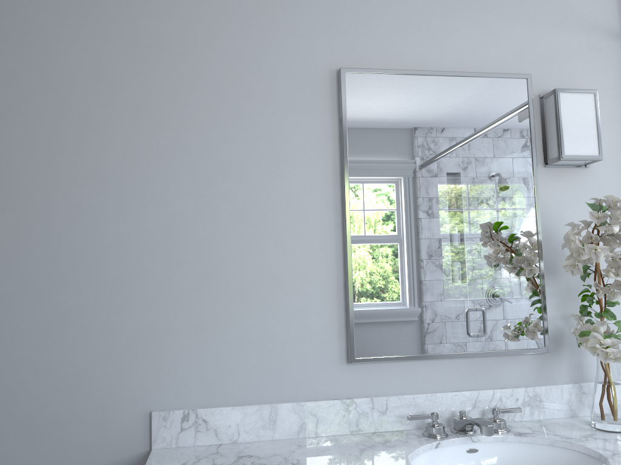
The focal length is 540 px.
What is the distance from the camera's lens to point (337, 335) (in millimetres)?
1746

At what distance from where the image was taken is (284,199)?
176 centimetres

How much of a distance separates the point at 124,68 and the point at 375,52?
0.84 meters

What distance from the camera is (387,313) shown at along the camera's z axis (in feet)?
5.75

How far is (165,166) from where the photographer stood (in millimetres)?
1709

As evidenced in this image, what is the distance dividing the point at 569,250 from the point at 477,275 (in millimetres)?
298

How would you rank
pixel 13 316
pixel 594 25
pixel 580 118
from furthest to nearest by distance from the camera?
pixel 594 25 → pixel 580 118 → pixel 13 316

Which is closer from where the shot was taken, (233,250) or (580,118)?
(233,250)

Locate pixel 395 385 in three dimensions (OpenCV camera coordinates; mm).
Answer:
(277, 503, 1761)

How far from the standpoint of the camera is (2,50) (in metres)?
1.66

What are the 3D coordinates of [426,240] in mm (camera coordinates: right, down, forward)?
(386, 27, 1795)

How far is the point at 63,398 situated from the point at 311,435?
0.76 m

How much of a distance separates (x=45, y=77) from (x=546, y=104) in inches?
66.3

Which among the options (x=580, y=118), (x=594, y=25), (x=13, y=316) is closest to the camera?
(x=13, y=316)

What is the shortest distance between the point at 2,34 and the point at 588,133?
1945mm

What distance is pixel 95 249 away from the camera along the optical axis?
65.0 inches

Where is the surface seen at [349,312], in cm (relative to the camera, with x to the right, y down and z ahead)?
(12, 26, 173)

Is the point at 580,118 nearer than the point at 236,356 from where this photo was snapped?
No

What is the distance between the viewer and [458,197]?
1827mm

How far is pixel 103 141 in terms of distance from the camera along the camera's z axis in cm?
169

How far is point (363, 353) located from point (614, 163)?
1.16m

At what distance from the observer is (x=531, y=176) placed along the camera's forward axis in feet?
6.16

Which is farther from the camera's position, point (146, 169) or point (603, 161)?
point (603, 161)
